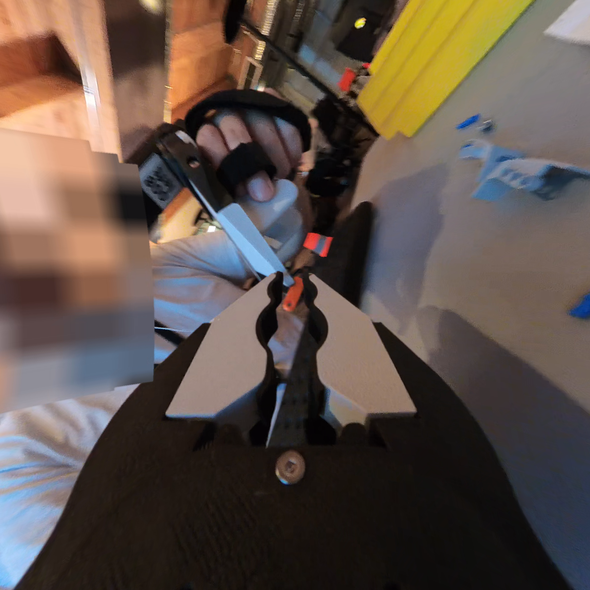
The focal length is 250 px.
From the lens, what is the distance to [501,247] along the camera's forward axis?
149 mm

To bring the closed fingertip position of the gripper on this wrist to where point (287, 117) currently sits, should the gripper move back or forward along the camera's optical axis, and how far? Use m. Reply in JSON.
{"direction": "forward", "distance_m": 0.035}

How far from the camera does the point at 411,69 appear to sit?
0.320m

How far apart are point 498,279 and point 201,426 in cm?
16.5

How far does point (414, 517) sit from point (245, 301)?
8.6cm

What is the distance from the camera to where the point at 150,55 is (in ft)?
9.795

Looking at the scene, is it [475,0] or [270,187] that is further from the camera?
[475,0]

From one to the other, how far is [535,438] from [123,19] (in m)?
4.125

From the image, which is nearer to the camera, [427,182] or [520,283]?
[520,283]

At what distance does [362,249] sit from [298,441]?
0.229 meters

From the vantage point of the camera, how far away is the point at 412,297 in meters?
0.198

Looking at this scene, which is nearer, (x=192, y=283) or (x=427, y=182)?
(x=427, y=182)

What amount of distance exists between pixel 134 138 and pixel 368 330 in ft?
14.790

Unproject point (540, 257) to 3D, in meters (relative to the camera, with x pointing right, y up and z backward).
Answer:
(0.125, 0.019, -0.127)

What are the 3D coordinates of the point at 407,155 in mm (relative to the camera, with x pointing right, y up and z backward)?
(165, 204, -362)

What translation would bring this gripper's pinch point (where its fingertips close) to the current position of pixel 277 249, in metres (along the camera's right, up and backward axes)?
(-0.012, 0.024, -0.045)

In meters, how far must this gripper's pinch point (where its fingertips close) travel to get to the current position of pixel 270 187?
0.067

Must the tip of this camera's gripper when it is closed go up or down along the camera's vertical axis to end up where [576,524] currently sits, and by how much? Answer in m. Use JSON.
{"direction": "down", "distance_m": 0.085}

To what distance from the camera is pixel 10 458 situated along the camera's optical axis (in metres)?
0.279

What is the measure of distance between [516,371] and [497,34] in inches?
15.67

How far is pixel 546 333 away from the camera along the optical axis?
10.8cm

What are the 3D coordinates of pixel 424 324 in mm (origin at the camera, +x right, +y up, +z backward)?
(91, -20, -173)

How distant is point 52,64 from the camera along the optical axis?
2.572 m

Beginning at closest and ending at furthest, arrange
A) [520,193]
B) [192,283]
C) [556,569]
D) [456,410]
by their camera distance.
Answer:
[556,569]
[456,410]
[520,193]
[192,283]

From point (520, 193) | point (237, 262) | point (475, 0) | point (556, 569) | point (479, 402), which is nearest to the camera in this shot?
point (556, 569)

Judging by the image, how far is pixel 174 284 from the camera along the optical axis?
0.422m

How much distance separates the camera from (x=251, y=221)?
0.525 ft
